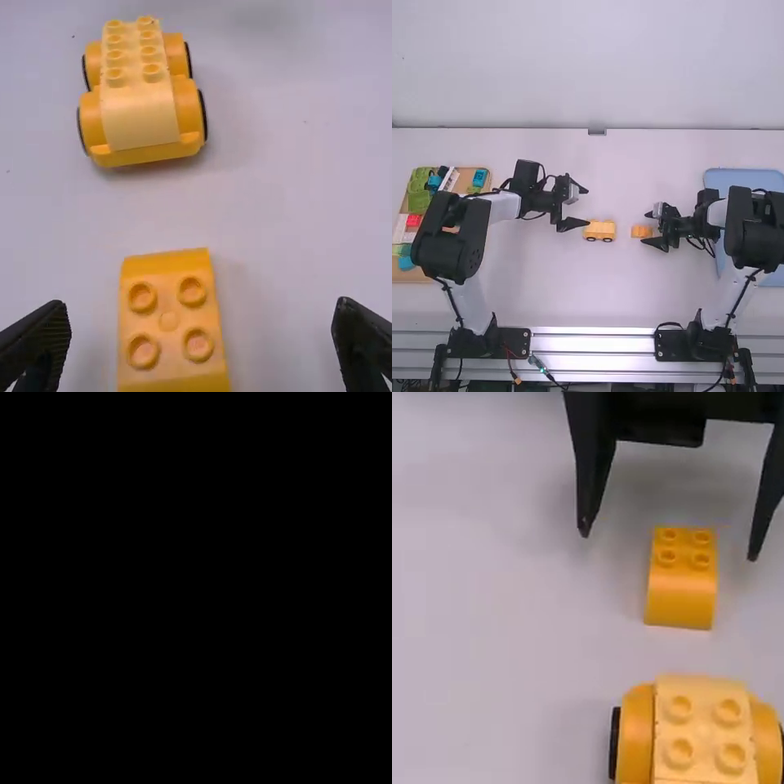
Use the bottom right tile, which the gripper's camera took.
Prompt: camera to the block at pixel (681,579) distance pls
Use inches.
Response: 9.6in

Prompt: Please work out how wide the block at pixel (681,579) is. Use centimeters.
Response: 3.2cm

